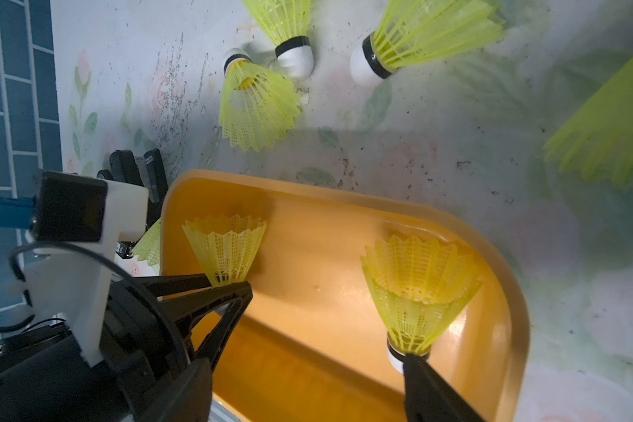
the partly hidden shuttlecock at pixel 260,109 distance from fingertips: 17 centimetres
